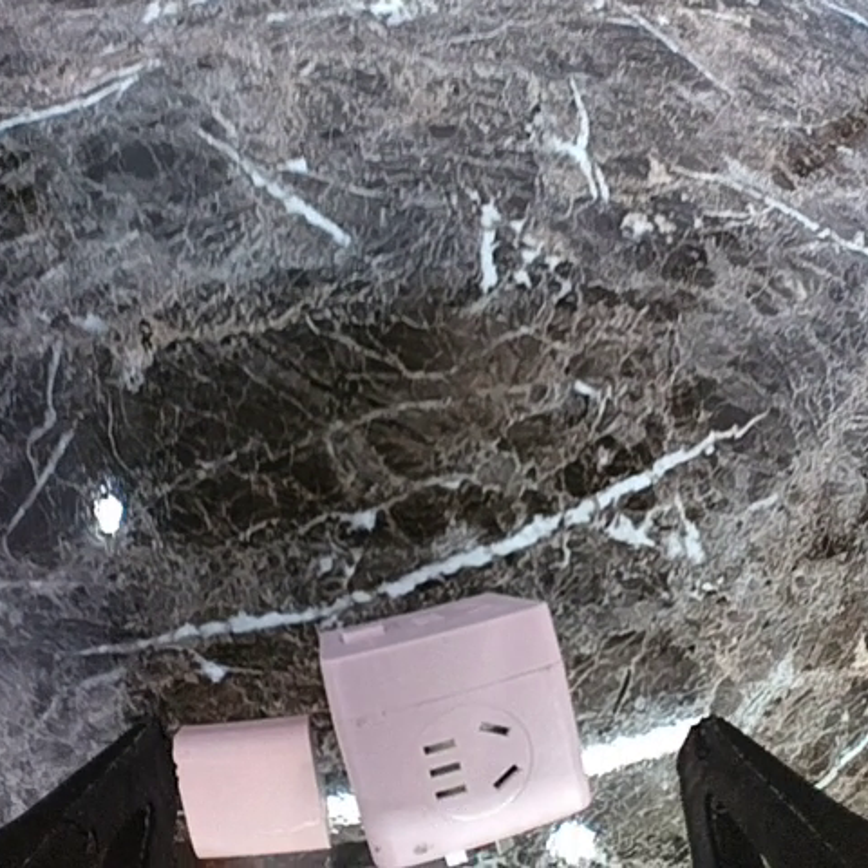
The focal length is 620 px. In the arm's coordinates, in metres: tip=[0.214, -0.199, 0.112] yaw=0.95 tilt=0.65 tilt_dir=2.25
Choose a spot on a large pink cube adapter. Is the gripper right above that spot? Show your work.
Large pink cube adapter: at (454, 733)
Where the gripper would land: (397, 705)
Error right in the image: about 0.014 m
Error up in the image: about -0.009 m
Image right, in the arm's axes = (cos(yaw), sin(yaw)) = (cos(0.95), sin(0.95)) = (0.582, 0.813)
Image up, in the arm's axes = (-sin(yaw), cos(yaw)) = (-0.813, 0.582)
Move = error right * image right + error up * image up = 0.014 * (0.582, 0.813) + (-0.009) * (-0.813, 0.582) = (0.015, 0.006) m
New position = tip + move = (0.214, -0.199) + (0.015, 0.006) = (0.229, -0.193) m
Length of the move = sqrt(0.015^2 + 0.006^2) = 0.016 m
Lined up (within 0.02 m)? 0.016 < 0.02, so yes
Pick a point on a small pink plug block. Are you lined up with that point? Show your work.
Small pink plug block: at (245, 783)
Where the gripper would land: (397, 705)
Error right in the image: about -0.040 m
Error up in the image: about -0.031 m
Image right, in the arm's axes = (cos(yaw), sin(yaw)) = (cos(0.95), sin(0.95)) = (0.582, 0.813)
Image up, in the arm's axes = (-sin(yaw), cos(yaw)) = (-0.813, 0.582)
Move = error right * image right + error up * image up = -0.040 * (0.582, 0.813) + (-0.031) * (-0.813, 0.582) = (0.002, -0.051) m
New position = tip + move = (0.214, -0.199) + (0.002, -0.051) = (0.216, -0.250) m
Length of the move = sqrt(0.002^2 + (-0.051)^2) = 0.051 m
Lined up (within 0.02 m)? 0.051 >= 0.02, so no
